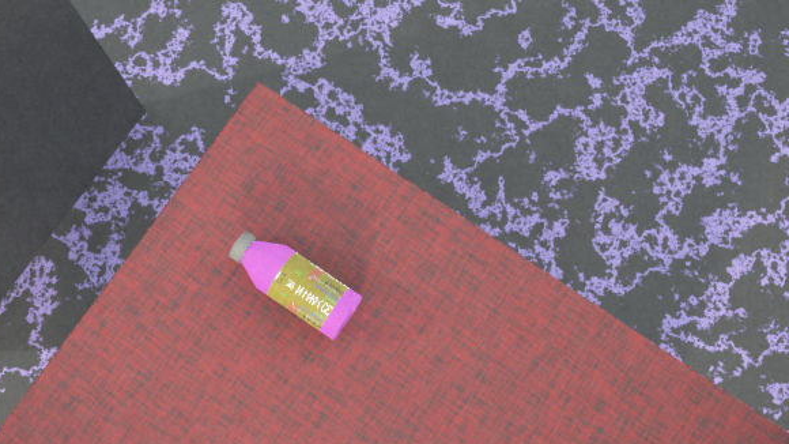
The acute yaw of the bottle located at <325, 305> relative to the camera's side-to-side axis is 34 deg.
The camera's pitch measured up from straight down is 12 deg.
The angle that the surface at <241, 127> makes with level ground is 0 deg.
